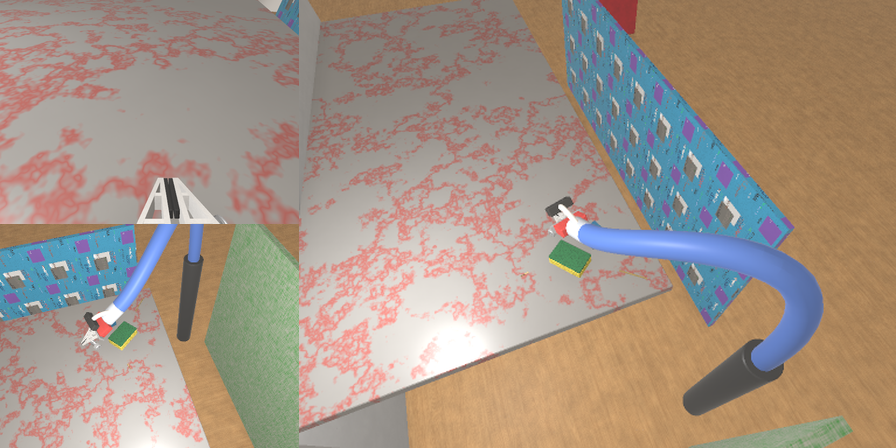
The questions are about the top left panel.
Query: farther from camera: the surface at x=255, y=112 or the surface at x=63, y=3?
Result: Between the surface at x=63, y=3 and the surface at x=255, y=112, the one that lies farther from the camera is the surface at x=63, y=3.
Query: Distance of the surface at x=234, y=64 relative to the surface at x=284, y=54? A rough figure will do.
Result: The actual distance between the surface at x=284, y=54 and the surface at x=234, y=64 is close to 11 centimetres.
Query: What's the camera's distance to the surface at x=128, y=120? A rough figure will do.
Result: The surface at x=128, y=120 appears at a camera distance of 17 centimetres.
